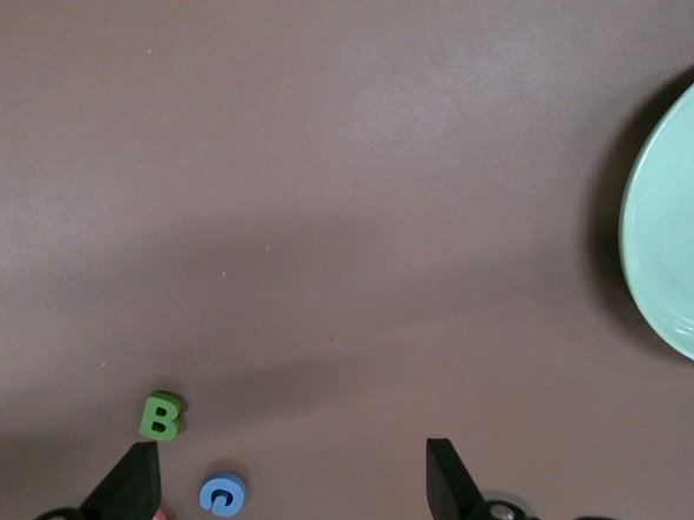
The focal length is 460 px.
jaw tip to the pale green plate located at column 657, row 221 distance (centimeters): 26.1
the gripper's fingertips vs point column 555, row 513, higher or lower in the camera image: higher
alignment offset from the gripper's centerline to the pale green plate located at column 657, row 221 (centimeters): right: 21.6, up: 8.4
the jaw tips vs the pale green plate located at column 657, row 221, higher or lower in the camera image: lower
